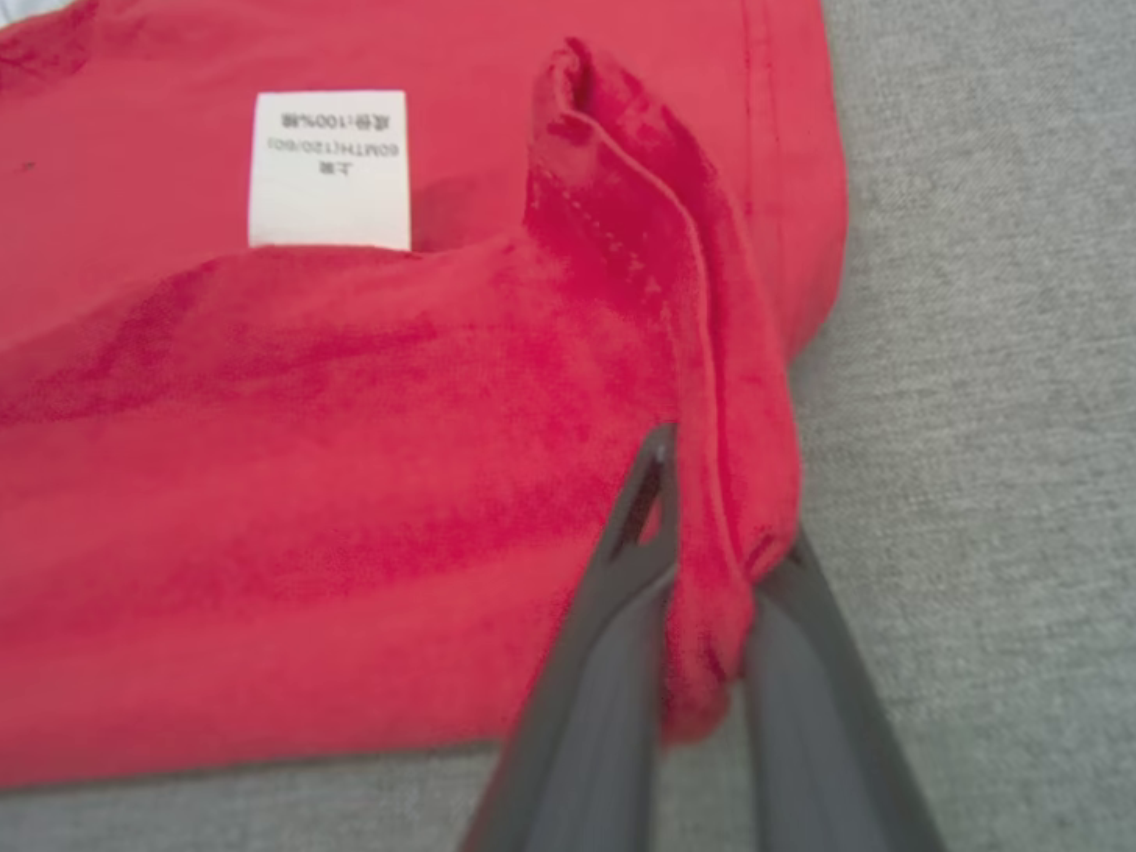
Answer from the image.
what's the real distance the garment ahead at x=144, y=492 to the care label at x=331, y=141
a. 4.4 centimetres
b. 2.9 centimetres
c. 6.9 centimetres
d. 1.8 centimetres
c.
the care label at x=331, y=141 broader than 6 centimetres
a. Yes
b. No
b.
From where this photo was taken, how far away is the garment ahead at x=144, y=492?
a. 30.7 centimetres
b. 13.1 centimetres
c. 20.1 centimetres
b.
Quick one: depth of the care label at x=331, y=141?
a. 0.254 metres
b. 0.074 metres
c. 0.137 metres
c.
